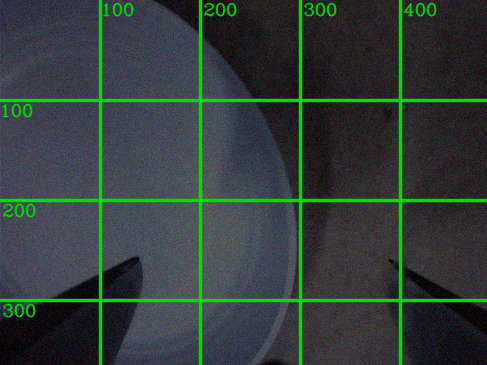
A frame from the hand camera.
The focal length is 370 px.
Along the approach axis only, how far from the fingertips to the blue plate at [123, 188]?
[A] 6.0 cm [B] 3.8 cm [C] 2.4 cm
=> [A]
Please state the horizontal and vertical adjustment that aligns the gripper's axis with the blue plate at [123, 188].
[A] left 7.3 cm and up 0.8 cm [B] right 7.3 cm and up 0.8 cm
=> [A]
